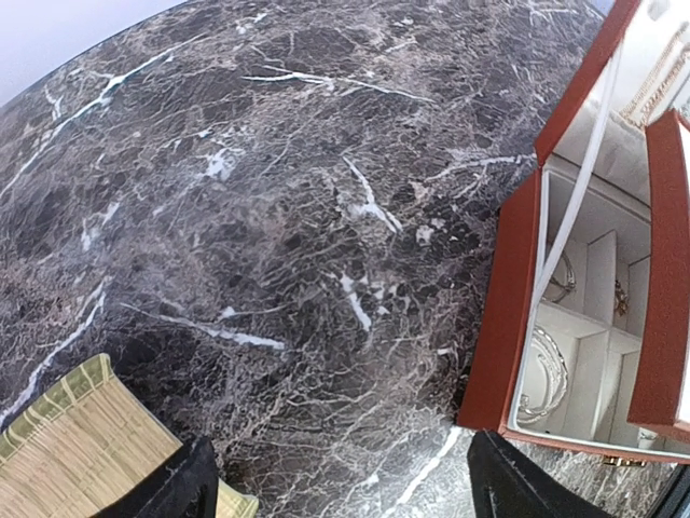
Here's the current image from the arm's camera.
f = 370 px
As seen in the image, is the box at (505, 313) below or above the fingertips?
above
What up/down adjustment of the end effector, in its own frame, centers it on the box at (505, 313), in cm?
down 2.6 centimetres
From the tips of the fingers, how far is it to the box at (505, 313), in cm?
approx. 15.3 centimetres
